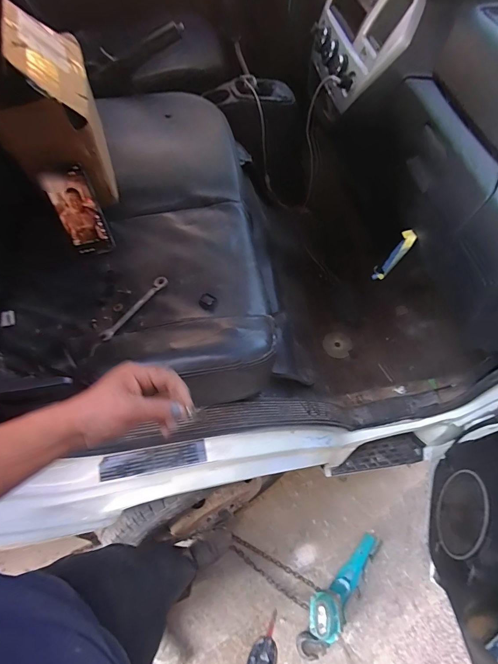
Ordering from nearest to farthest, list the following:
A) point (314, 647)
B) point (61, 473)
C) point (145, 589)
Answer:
point (145, 589)
point (61, 473)
point (314, 647)

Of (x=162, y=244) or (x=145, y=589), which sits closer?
(x=145, y=589)

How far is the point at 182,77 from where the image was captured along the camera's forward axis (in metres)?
1.05

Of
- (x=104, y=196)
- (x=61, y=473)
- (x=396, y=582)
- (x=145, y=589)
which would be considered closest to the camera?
(x=145, y=589)

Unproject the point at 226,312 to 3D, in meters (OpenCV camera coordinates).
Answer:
(-0.040, -0.031, 0.621)

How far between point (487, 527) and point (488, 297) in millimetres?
402

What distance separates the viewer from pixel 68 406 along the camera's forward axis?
15.64 inches

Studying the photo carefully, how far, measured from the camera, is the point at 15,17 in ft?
2.18

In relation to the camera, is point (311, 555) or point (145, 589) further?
point (311, 555)

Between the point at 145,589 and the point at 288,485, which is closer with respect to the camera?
the point at 145,589

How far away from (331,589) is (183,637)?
0.52 metres

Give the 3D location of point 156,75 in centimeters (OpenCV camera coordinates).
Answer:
(-25.4, -69.2, 103.0)

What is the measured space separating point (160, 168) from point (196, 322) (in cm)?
44.6

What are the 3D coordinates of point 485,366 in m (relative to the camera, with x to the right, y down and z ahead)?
(0.529, 0.081, 0.765)

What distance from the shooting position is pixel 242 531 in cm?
126.7

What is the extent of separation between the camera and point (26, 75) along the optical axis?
581 millimetres

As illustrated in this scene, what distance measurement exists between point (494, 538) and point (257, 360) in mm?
508

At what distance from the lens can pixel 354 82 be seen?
0.79 metres

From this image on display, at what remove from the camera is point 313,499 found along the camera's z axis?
1314 mm

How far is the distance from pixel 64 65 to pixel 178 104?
1.115 feet

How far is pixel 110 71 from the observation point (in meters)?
0.99

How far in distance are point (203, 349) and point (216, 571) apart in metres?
1.04

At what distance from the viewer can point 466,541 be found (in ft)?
1.99
